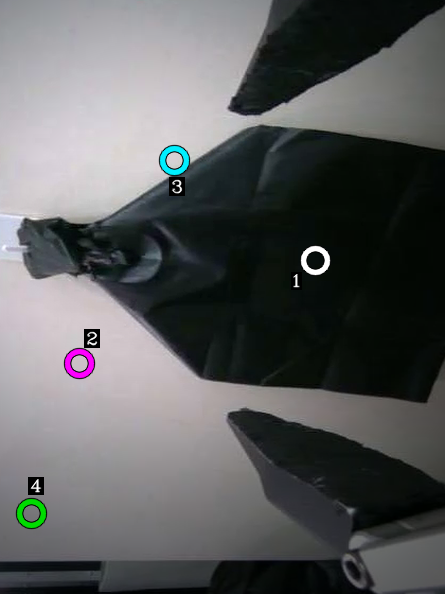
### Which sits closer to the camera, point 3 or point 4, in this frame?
point 3

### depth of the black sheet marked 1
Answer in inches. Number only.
15.5

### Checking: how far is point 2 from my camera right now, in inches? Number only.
17.9

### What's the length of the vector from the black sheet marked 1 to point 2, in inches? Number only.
10.3

